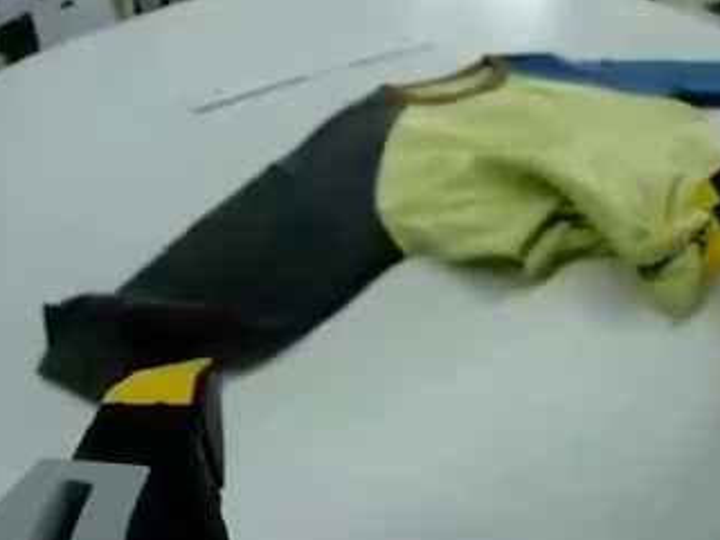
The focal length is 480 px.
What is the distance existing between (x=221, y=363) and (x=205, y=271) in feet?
0.226

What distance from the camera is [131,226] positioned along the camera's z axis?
0.339 meters

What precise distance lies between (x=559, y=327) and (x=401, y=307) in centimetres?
8.3

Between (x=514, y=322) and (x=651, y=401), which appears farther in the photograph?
(x=514, y=322)

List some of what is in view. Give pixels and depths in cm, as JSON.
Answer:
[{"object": "wide white oval worktop", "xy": [412, 538], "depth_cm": 17.2}]

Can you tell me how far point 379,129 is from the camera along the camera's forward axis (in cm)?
37.5

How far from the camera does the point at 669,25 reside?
1.680 feet

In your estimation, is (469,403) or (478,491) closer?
(478,491)

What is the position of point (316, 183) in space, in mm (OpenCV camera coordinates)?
(-32, -60, 338)

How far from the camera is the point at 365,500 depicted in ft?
0.614

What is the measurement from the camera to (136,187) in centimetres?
37.4

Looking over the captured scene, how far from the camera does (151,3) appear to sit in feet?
12.584

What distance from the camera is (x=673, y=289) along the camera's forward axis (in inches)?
8.57

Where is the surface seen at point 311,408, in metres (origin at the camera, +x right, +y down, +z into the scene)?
(-0.025, 0.066, 0.222)

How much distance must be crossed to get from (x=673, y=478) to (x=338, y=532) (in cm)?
14.1

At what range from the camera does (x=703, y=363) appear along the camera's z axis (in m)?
0.191

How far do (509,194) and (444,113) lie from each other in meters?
0.144

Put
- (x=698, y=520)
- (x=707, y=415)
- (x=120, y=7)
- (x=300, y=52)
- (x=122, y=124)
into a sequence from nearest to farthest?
1. (x=698, y=520)
2. (x=707, y=415)
3. (x=122, y=124)
4. (x=300, y=52)
5. (x=120, y=7)
